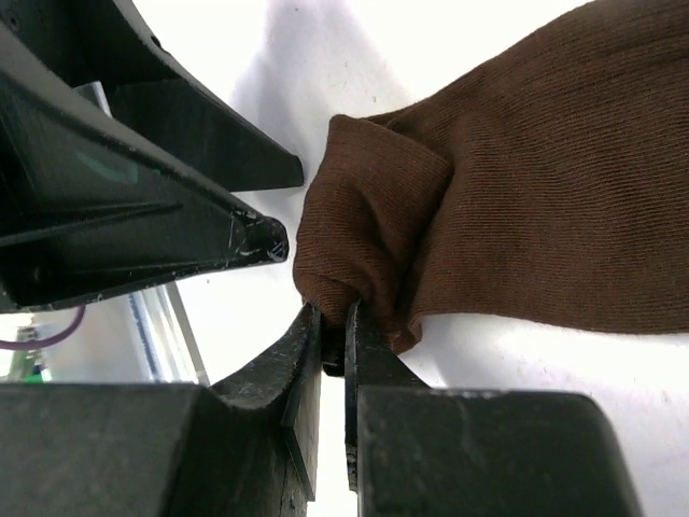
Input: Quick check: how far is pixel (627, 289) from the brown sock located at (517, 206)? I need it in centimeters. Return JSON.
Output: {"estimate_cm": 3.6}
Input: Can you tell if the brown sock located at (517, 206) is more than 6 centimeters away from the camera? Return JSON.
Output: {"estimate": true}
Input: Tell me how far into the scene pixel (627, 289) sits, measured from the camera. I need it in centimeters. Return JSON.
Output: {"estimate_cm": 10.8}
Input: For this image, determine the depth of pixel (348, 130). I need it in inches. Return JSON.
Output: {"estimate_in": 5.5}
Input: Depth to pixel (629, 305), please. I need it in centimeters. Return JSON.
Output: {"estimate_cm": 10.8}
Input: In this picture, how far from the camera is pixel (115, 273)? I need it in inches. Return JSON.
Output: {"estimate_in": 5.2}
